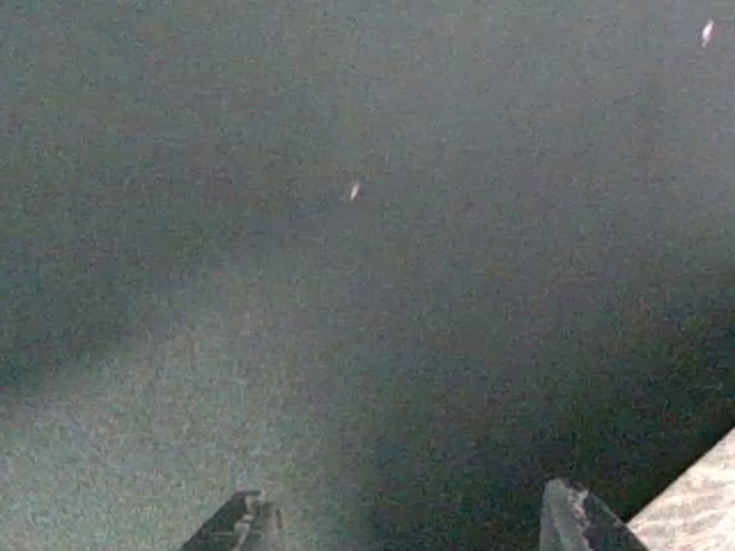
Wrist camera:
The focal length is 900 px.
From where the picture was taken, the spot at <550, 423> is about 6.2 inches away.
The spot at <370, 455> sits 5.5 inches from the camera.
Along the camera's viewing axis, the spot at <178, 132> is 4.8 inches out.
A straight line from the spot at <506, 28> to the spot at <664, 8> would be 1.5 inches long.
The scene depth at the spot at <506, 28> is 5.8 inches.
